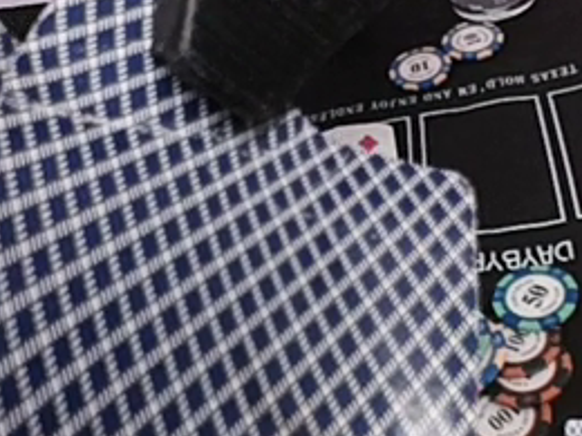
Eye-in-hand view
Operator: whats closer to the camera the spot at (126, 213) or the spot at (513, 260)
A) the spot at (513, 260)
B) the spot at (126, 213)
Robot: B
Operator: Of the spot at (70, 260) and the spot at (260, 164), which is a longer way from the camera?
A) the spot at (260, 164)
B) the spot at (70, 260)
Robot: A
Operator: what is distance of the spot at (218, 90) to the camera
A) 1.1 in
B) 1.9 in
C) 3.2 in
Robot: C
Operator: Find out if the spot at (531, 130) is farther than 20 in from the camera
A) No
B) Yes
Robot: A
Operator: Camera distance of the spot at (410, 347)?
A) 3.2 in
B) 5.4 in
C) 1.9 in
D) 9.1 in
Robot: A
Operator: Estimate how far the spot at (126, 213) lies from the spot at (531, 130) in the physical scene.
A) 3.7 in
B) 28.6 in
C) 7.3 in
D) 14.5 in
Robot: D
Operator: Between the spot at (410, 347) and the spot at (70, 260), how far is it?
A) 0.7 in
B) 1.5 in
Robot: B
